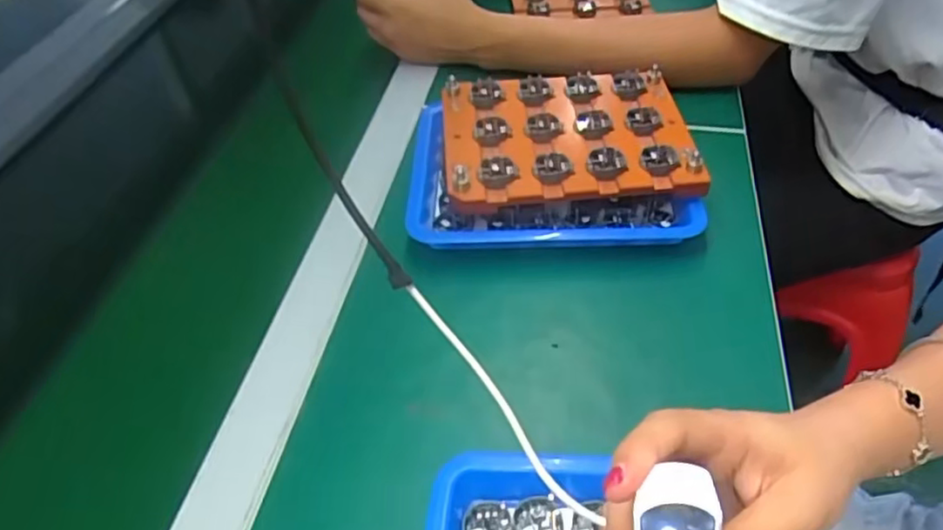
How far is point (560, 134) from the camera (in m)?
0.518
